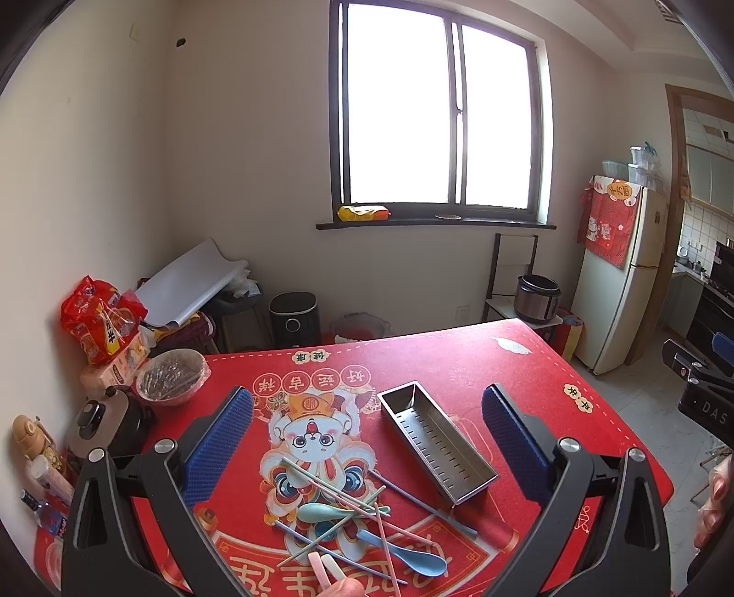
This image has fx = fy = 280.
Would you say the spot at (x=419, y=100) lies more than 0.5m from where the camera is? Format: JSON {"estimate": true}
depth of the spot at (x=413, y=326) relative to the spot at (x=427, y=236), how much more
Give it in m. Format: JSON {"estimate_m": 0.24}
The spot at (x=336, y=120) vs the spot at (x=506, y=233): is the first one farther from the camera? Format: JSON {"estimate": false}
